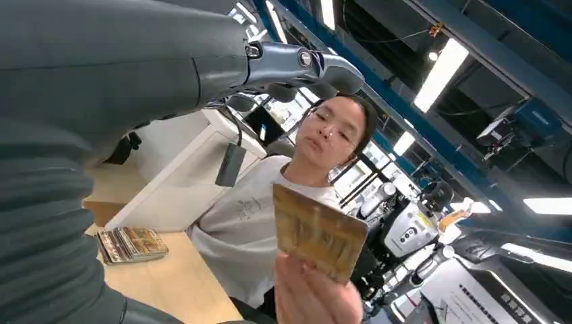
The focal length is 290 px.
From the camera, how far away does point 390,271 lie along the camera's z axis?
1774mm

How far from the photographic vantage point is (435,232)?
1658 mm

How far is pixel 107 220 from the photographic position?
446 mm

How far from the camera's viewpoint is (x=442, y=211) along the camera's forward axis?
1.749m

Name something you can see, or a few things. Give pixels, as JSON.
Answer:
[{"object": "card", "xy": [317, 231]}]
